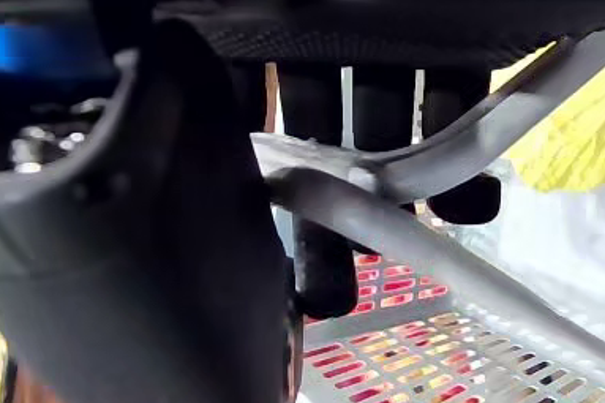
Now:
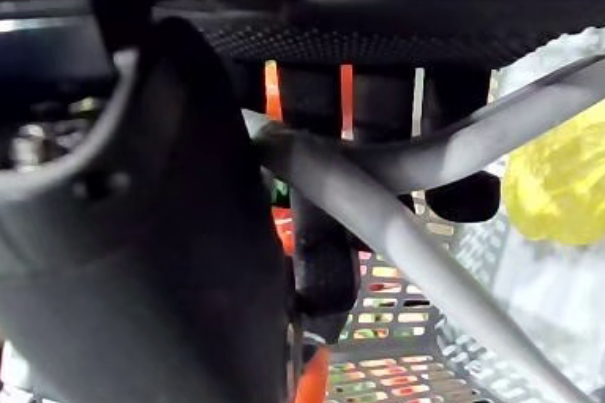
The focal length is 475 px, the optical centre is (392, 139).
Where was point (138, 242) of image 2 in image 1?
on the gripper
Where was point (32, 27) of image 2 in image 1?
moved
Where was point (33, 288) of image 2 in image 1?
on the gripper
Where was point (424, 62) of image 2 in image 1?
on the gripper
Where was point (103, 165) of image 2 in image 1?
on the gripper
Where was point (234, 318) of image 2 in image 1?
on the gripper
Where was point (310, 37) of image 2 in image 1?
on the gripper
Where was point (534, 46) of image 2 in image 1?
on the gripper
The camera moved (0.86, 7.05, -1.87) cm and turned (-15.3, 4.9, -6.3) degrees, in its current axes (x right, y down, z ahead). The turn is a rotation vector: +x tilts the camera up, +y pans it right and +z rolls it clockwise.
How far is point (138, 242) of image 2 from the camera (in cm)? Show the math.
Same point in image 1: it moves with the camera, so can't triangulate
Depth by eye: about 4.8 cm
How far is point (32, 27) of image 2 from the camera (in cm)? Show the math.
Same point in image 1: it moved, so can't triangulate
Depth by eye: about 4.7 cm
